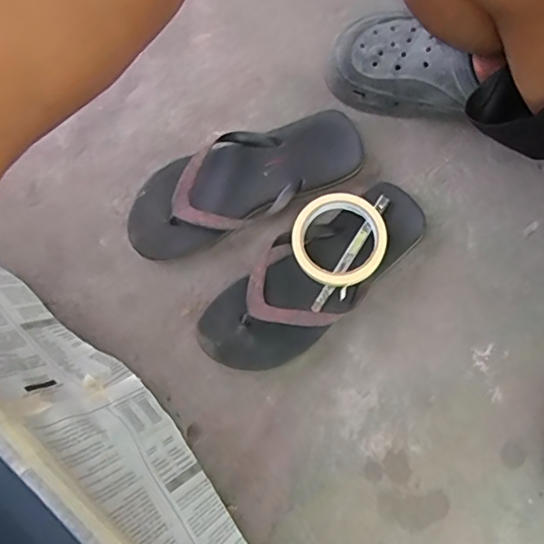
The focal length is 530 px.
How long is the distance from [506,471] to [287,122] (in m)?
0.452

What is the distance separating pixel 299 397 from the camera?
1.833 feet

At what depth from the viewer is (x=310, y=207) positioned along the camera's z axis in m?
0.555

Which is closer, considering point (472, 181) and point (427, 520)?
point (427, 520)

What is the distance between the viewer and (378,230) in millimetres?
545

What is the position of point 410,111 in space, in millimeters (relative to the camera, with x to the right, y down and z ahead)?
(158, -184, 583)

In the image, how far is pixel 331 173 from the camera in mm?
586

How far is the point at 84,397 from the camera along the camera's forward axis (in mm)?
478

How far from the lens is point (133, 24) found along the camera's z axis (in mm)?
241

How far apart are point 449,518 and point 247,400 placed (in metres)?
0.238

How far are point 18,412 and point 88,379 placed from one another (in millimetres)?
90

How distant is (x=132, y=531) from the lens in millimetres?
424

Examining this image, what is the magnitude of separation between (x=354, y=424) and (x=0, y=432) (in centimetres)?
32.0

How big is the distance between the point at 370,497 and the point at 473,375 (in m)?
0.166

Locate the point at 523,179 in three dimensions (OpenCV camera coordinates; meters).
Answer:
(0.291, -0.108, 0.580)

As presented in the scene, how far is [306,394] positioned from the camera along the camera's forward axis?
21.99 inches

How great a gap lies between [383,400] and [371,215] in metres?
0.196

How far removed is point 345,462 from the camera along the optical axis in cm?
53.8

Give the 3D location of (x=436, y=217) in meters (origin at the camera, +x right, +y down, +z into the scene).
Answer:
(0.188, -0.063, 0.582)

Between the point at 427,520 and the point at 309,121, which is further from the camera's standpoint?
the point at 309,121

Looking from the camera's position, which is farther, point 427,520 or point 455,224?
point 455,224
